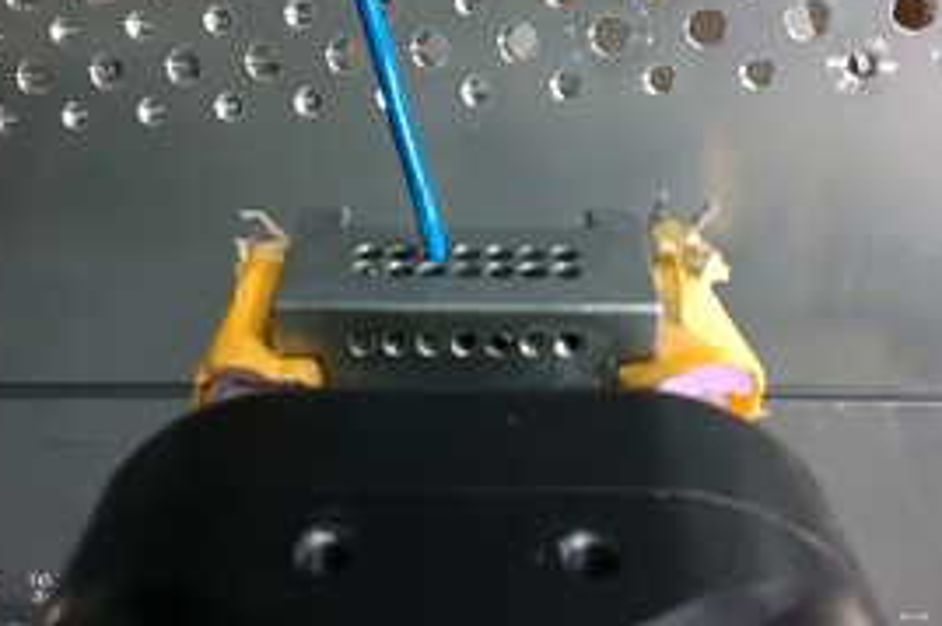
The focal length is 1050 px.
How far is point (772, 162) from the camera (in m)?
0.223
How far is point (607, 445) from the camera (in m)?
0.082
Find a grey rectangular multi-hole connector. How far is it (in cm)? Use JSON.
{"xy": [520, 316], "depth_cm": 11.7}
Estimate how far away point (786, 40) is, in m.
0.217
